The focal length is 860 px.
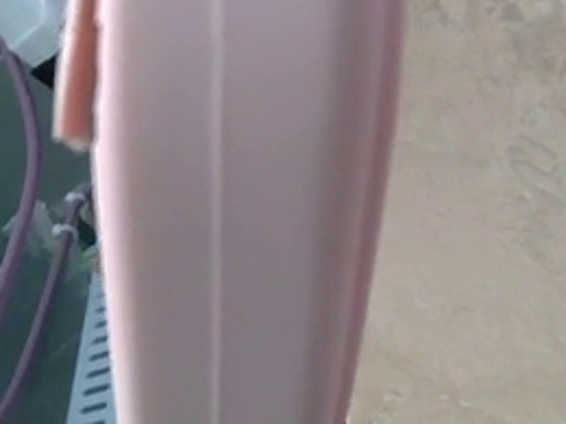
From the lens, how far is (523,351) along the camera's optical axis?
0.38m

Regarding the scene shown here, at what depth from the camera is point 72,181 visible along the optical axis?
0.61 metres

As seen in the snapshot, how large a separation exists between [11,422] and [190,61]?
504 millimetres

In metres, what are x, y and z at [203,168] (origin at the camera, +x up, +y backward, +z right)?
(0.002, -0.043, -0.004)

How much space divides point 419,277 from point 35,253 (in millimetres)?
287

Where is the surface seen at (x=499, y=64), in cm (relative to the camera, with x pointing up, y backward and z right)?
(8.3, -48.0, 12.0)

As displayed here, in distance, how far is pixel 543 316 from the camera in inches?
15.00

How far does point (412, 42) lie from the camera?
1.718 ft

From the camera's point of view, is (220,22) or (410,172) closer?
(220,22)

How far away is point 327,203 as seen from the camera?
45 mm

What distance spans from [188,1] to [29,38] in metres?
0.40

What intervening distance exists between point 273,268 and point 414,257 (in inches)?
15.46

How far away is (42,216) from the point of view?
60.6cm

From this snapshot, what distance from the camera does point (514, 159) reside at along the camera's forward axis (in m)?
0.44

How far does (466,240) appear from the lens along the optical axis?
422 millimetres

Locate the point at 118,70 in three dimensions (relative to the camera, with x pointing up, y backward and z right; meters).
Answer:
(0.007, -0.041, -0.008)

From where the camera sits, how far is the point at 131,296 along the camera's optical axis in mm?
46

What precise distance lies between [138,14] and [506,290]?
1.230 feet

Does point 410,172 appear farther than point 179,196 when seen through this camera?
Yes

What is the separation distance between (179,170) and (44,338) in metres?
0.52
